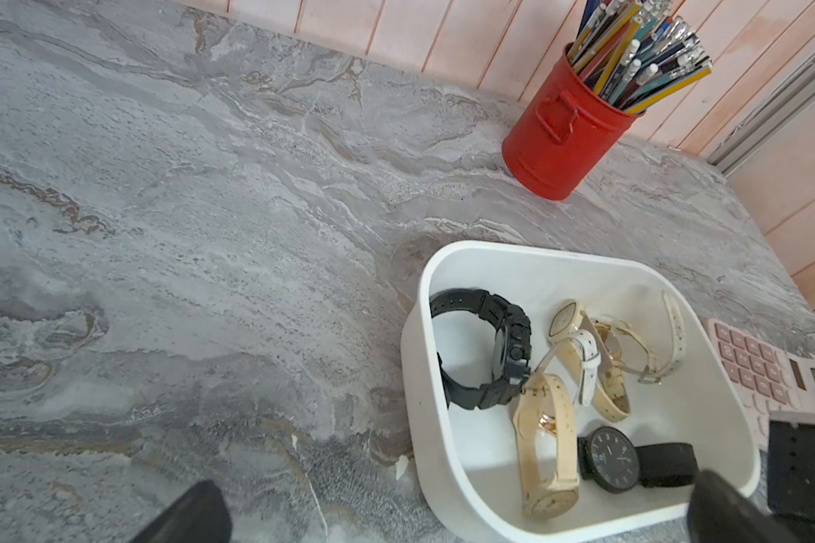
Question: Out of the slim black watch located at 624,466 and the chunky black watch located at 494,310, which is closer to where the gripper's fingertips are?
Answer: the chunky black watch

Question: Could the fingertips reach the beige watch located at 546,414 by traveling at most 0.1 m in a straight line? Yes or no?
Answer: no

